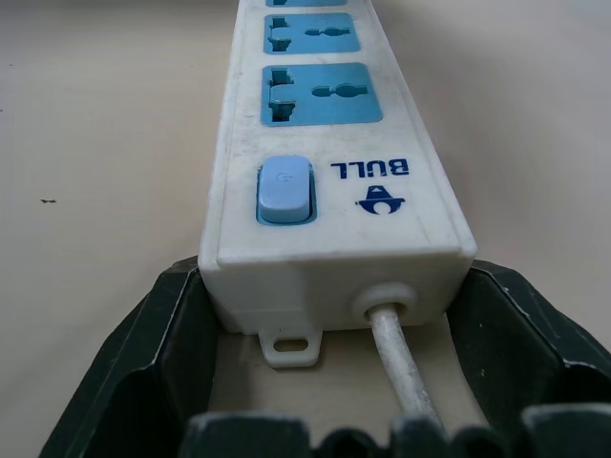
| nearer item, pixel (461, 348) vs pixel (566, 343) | Pixel (566, 343). |
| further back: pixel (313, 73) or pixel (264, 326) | Pixel (313, 73). |
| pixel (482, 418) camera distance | 85 millimeters. |
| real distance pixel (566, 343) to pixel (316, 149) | 62 millimeters. |
